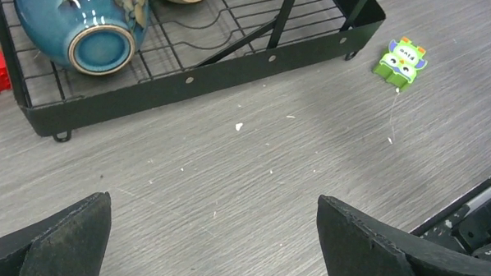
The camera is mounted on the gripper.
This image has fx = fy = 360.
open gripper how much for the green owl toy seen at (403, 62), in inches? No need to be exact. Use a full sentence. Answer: The estimated width of the green owl toy seen at (403, 62) is 2 inches.
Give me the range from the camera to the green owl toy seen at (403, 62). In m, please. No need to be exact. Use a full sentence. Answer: From the viewpoint of this photo, the green owl toy seen at (403, 62) is 0.45 meters away.
